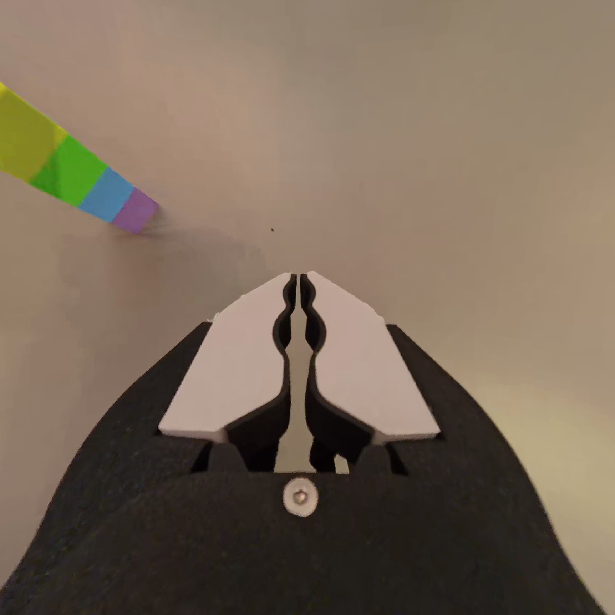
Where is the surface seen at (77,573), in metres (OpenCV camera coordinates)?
(-0.033, 0.038, 0.041)

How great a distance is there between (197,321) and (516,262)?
0.212 m

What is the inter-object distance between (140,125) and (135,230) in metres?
0.070

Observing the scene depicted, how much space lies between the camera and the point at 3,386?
180 millimetres

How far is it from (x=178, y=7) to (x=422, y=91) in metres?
0.170

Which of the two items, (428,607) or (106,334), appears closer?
(428,607)

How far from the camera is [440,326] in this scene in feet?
0.625

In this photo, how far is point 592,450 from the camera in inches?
7.67

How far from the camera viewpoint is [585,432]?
194 mm

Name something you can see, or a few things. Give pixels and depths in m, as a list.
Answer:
- blue cube (107, 196): 0.142 m
- yellow cube (0, 127): 0.088 m
- green cube (71, 175): 0.119 m
- grey table (438, 142): 0.188 m
- purple cube (137, 211): 0.168 m

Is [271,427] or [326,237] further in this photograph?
[326,237]

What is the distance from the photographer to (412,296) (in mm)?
190

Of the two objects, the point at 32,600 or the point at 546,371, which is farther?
the point at 546,371

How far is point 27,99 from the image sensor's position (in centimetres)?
17.7

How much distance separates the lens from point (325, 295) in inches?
4.26

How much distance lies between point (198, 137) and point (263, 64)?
0.065 m

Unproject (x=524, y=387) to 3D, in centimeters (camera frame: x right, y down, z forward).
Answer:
(14.0, 5.1, 19.3)

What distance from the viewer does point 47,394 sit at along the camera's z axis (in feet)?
0.596
